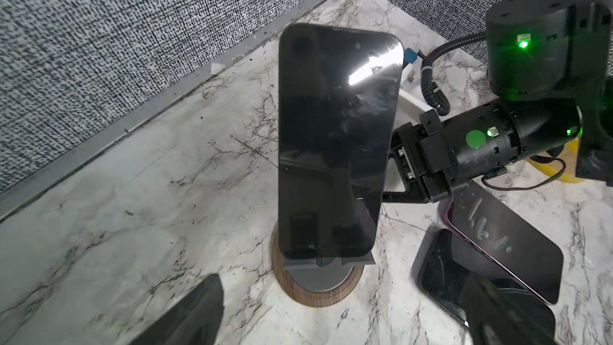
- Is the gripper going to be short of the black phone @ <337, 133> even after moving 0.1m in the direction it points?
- no
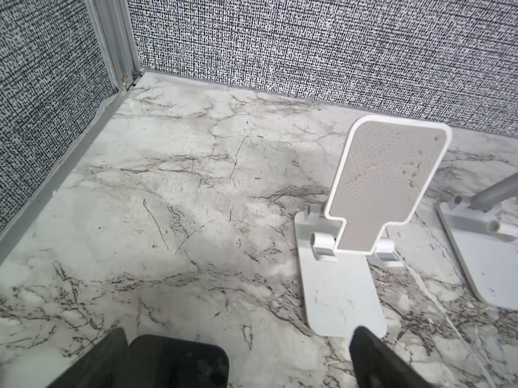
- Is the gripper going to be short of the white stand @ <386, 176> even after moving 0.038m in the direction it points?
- yes
